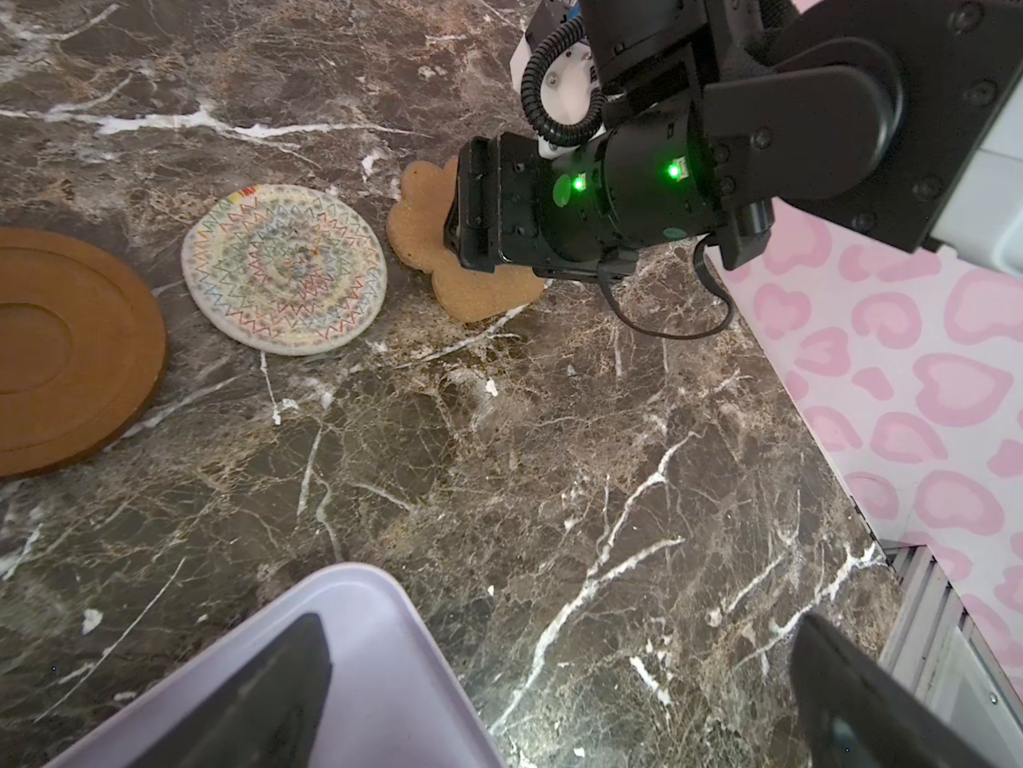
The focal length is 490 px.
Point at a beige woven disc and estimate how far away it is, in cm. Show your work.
Position in the image: (285, 269)
Opposite edges: (224, 333), (349, 207)
Size in the image = sqrt((349 - 224)**2 + (333 - 207)**2) = 177 px
Real size ~ 10.5 cm
Distance = focal length * real size / size in the image = 490 * 10.5 / 177 = 29.1 cm
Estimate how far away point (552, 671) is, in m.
0.29
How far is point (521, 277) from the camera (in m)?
0.37
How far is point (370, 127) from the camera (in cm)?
35.6
